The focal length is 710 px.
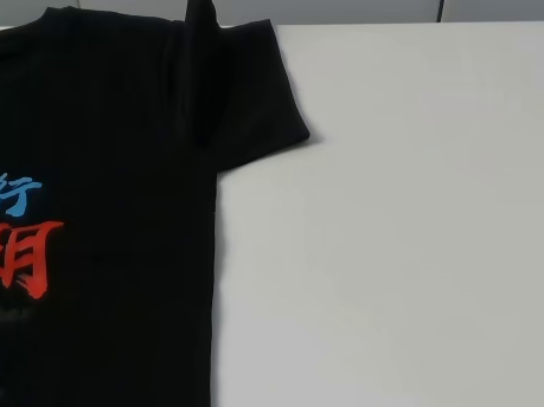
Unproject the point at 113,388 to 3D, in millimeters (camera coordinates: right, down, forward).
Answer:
(-91, 106, 407)

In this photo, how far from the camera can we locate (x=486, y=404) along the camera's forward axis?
399 millimetres

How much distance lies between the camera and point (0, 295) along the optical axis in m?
0.45

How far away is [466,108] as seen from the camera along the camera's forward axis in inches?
22.71

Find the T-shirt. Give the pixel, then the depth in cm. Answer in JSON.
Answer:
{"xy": [66, 116], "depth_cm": 57.8}

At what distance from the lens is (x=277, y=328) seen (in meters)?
0.43

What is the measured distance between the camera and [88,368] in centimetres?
41.6

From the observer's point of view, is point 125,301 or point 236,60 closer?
point 125,301

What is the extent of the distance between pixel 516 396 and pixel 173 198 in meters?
0.26

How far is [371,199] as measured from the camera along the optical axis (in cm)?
51.0

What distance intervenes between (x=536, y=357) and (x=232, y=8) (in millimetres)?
506

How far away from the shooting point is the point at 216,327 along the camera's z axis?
1.433ft

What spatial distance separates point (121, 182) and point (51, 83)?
14.2 cm

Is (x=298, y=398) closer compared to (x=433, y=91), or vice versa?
(x=298, y=398)

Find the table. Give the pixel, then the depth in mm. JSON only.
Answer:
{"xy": [424, 236], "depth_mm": 485}

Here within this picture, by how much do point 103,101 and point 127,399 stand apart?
277 mm

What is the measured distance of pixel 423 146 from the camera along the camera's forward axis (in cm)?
54.8

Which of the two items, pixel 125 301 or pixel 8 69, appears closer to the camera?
pixel 125 301

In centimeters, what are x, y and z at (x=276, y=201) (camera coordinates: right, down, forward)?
(0.3, -0.1, 51.0)
